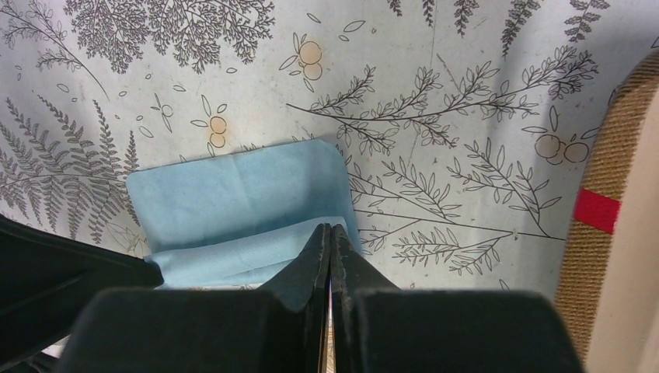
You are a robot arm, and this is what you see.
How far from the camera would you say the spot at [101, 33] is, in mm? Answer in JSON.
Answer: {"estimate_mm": 175}
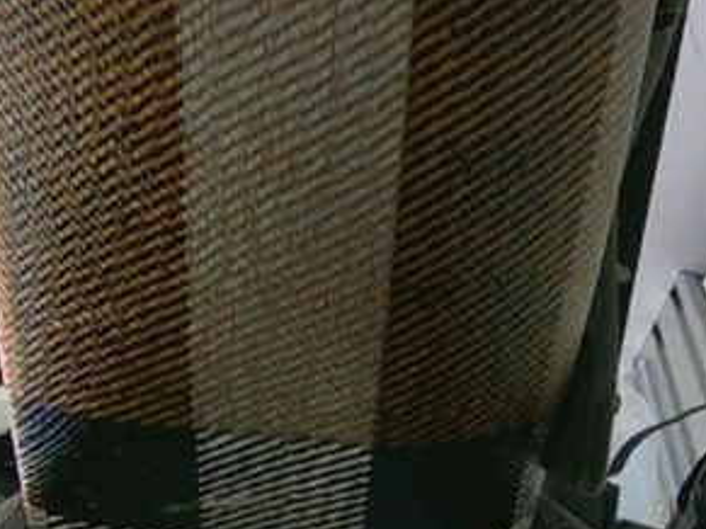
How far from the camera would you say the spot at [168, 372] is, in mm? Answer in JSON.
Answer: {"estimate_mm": 102}
